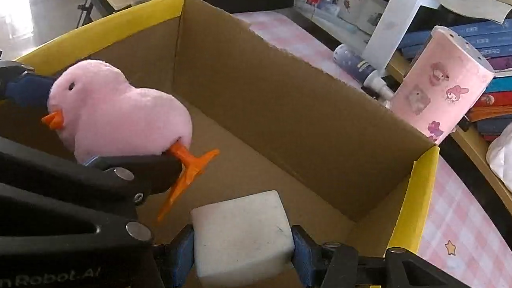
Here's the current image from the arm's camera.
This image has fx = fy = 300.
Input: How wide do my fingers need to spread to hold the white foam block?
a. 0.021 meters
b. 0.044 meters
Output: b.
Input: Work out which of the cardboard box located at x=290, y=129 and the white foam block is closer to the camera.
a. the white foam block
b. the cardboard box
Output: a.
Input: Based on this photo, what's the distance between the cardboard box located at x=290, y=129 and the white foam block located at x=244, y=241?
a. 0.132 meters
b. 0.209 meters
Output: a.
